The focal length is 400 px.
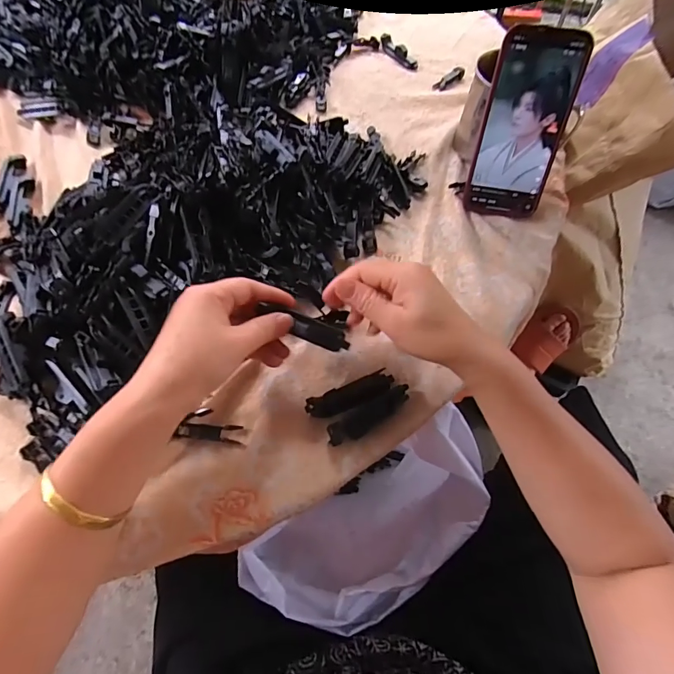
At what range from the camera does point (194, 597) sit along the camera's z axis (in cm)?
47.8

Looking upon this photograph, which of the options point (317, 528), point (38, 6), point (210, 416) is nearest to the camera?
point (210, 416)

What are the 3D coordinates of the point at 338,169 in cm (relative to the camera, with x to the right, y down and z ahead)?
(0.1, -16.6, 39.9)

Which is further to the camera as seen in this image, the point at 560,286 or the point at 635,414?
the point at 635,414

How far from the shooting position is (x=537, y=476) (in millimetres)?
309

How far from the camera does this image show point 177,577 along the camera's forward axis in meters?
0.502

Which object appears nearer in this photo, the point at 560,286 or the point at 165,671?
the point at 165,671

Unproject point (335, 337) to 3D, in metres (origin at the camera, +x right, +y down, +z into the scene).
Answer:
(-0.001, 0.001, 0.311)

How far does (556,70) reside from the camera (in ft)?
1.168

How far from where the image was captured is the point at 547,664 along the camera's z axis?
15.06 inches

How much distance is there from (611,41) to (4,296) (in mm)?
660

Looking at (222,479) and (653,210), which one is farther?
(653,210)

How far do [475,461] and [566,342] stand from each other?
0.371 metres

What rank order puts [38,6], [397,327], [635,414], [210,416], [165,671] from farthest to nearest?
[635,414], [38,6], [165,671], [210,416], [397,327]

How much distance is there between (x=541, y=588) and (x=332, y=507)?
0.589 m

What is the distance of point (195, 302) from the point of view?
26.7 cm

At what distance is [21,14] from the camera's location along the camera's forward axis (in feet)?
1.869

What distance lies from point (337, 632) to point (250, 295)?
1.426 ft

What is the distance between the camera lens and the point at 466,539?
48.4 centimetres

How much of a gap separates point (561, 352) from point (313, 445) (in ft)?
2.023

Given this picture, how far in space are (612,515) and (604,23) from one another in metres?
0.560

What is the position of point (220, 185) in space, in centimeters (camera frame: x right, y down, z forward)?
(-10.1, -13.2, 35.1)

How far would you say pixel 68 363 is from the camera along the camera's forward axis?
1.073 feet
